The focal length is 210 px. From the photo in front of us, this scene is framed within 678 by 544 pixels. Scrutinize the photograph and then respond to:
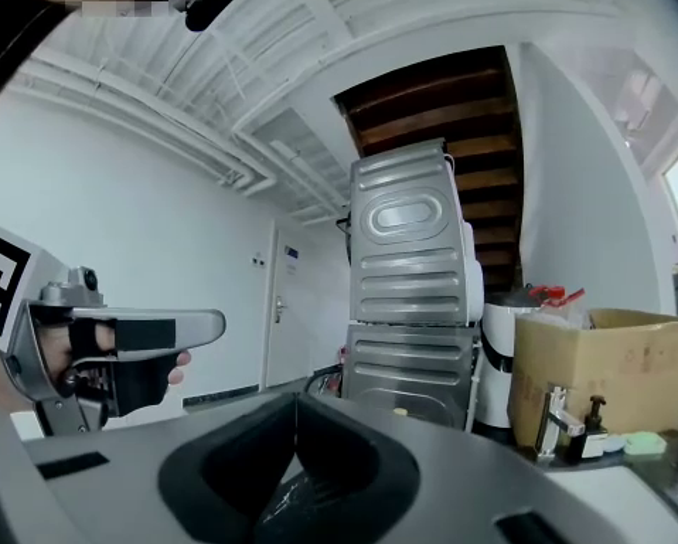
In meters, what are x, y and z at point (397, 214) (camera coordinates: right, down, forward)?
(0.254, -0.248, 0.926)

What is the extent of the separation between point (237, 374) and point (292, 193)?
2.254 meters

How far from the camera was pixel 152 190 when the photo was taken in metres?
1.314

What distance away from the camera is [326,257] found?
11.198ft

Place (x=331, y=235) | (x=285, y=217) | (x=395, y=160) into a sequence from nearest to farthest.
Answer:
(x=395, y=160)
(x=285, y=217)
(x=331, y=235)

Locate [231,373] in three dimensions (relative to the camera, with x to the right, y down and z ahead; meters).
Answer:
(-1.022, 0.983, 1.770)

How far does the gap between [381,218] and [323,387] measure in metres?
1.304

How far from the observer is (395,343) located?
0.812 metres

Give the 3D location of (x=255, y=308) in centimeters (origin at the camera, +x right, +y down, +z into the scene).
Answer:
(-88.5, 38.3, 214.2)

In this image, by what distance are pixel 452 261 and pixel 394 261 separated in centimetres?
22.5

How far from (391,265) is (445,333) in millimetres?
335

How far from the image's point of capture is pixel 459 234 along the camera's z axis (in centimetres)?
79.8

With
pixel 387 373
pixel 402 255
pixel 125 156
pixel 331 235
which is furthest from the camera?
pixel 331 235

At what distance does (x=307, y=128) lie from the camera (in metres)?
1.778

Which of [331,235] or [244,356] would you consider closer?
[244,356]

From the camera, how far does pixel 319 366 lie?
9.719 ft

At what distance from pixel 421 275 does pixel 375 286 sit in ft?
0.613

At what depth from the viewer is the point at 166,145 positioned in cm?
133.9

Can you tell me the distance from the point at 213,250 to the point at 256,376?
1.399 meters

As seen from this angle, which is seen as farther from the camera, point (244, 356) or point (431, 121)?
point (244, 356)

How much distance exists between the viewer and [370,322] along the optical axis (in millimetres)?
885

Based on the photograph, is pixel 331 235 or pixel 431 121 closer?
pixel 431 121

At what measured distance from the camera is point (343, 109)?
1.439 metres
